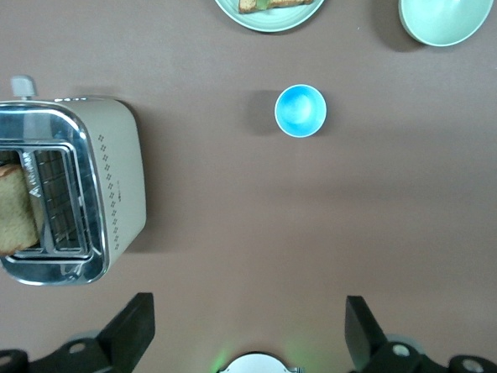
1. Across and up/down, how far is the toaster at (75, 146) from where the TCP is pointing? [cm] No need to be exact. Digits only. Use signs: + is right and down.
-23, -9
